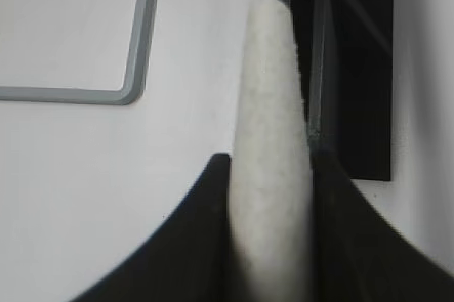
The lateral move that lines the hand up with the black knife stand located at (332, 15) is 29 millimetres right.
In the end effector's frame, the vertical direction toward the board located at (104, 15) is down.
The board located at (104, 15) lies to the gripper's left.
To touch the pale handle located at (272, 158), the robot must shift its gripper 1 millimetre left, 20 millimetres up and 17 millimetres back.
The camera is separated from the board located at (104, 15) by 357 millimetres.
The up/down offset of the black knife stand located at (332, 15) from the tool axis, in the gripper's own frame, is 9 millimetres up.
